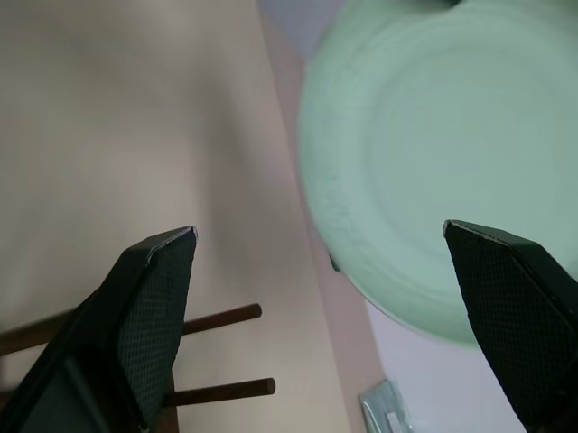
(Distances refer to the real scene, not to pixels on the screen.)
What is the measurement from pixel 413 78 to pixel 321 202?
0.299 feet

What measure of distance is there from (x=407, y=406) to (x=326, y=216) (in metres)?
0.549

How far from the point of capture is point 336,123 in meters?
0.204

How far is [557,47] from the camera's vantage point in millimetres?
198

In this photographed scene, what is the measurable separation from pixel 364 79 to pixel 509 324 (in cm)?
16.6

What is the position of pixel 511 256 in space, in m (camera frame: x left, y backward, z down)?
(-0.047, -0.073, 0.008)

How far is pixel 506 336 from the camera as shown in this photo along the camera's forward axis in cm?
7.4

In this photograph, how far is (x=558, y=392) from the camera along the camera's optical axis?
0.205 feet

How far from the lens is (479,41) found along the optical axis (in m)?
0.203

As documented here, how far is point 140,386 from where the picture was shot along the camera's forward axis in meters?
0.065

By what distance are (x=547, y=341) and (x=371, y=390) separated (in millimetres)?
541

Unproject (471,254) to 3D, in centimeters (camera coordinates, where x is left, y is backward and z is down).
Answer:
(-4.7, -8.9, 1.0)

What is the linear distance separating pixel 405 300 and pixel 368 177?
0.072 m

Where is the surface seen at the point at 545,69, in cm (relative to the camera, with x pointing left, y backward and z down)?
(-14.9, -20.2, -8.3)

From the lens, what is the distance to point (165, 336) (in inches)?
3.03

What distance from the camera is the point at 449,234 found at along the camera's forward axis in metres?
0.100

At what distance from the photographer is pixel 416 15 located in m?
0.197

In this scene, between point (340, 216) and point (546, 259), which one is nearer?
point (546, 259)

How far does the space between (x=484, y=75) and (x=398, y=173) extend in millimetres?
76

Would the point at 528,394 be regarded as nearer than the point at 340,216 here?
Yes

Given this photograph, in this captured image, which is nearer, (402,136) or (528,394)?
(528,394)
